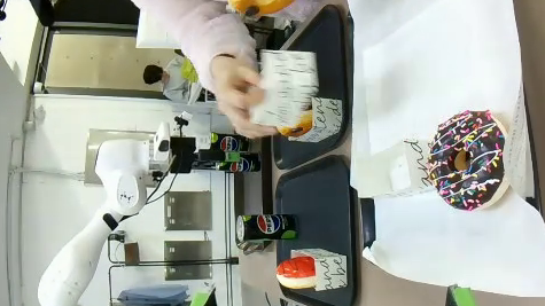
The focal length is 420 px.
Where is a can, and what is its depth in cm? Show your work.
Position in the image: (262, 227)
Endpoints: (237, 229), (295, 226)
Size in the image = √((295 - 237)² + (229 - 226)²) = 58 px
Real size ≈ 10.7 cm
Depth = focal length · real size / size in the image = 420 · 10.7 / 58 = 77.5 cm
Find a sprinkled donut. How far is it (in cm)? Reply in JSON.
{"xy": [465, 158], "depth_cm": 35.2}
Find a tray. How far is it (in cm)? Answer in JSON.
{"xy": [314, 193], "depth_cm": 70.2}
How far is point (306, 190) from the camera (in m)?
0.733
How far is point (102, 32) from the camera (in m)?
3.830
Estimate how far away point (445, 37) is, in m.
0.411
